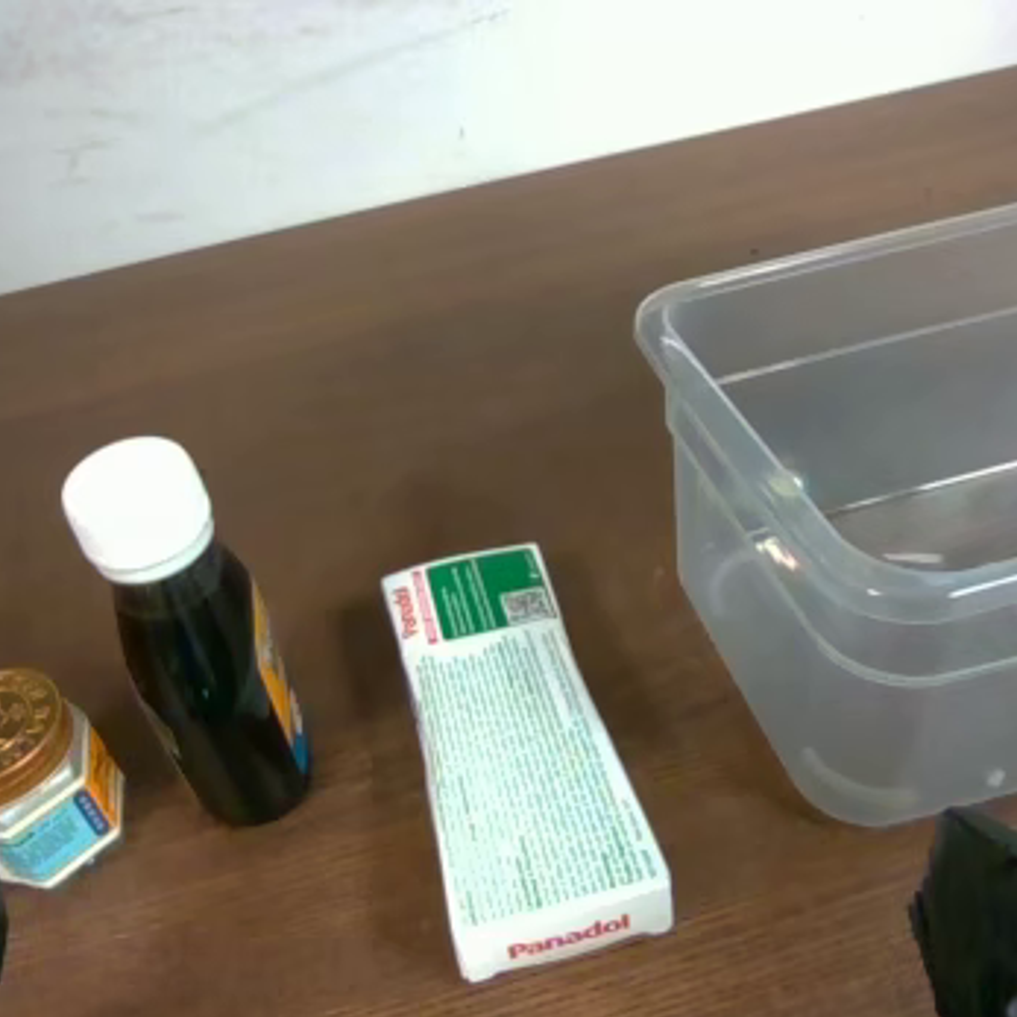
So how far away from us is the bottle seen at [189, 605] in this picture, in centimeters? The depth is 22.1 centimeters.
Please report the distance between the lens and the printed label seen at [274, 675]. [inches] 9.9 inches.
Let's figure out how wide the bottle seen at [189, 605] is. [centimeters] My estimate is 3.5 centimeters.
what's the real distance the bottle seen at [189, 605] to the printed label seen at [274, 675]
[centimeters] ~4.0 centimeters
